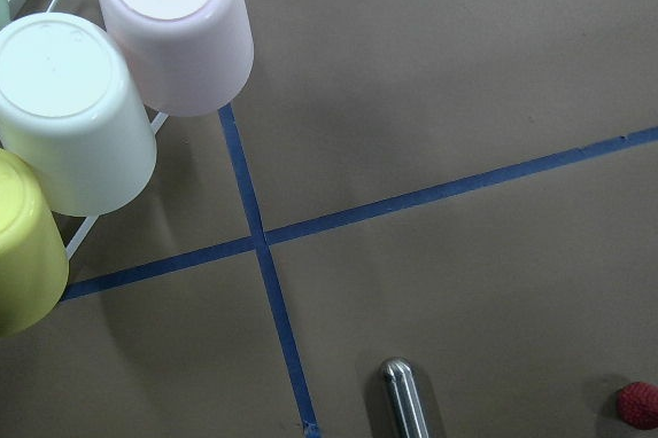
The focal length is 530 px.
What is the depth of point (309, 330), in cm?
36.6
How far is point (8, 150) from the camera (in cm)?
23.3
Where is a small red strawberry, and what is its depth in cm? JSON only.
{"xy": [637, 405], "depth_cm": 34.8}
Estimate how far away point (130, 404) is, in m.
0.363
